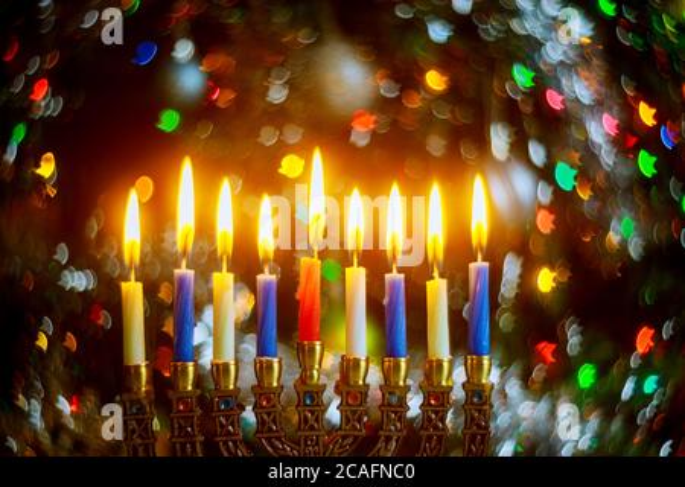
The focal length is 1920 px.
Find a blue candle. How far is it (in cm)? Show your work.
Location: (478, 276)
Edge pixels: (478, 175), (480, 353)
Apparent span = √((480 - 478)² + (353 - 175)²) = 178 px
Actual span ≈ 8.6 cm
Depth = focal length · actual span / apparent span = 1920 · 8.6 / 178 = 92.8 cm
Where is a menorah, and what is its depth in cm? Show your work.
Location: (309, 408)
Edge pixels: (127, 411), (489, 405)
Apparent span = √((489 - 127)² + (411 - 405)²) = 362 px
Actual span ≈ 17.7 cm
Depth = focal length · actual span / apparent span = 1920 · 17.7 / 362 = 93.9 cm
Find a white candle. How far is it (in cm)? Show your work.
Location: (224, 282)
Edge pixels: (224, 178), (224, 361)
Apparent span = 361 - 178 = 183 px
Actual span ≈ 8.7 cm
Depth = focal length · actual span / apparent span = 1920 · 8.7 / 183 = 91.3 cm
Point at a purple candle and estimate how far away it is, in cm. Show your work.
Location: (183, 273)
Edge pixels: (183, 361), (186, 157)
Apparent span = √((186 - 183)² + (361 - 157)²) = 204 px
Actual span ≈ 9.7 cm
Depth = focal length · actual span / apparent span = 1920 · 9.7 / 204 = 91.3 cm
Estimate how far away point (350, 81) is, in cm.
102.9
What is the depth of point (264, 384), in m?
0.921
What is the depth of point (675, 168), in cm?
104.7
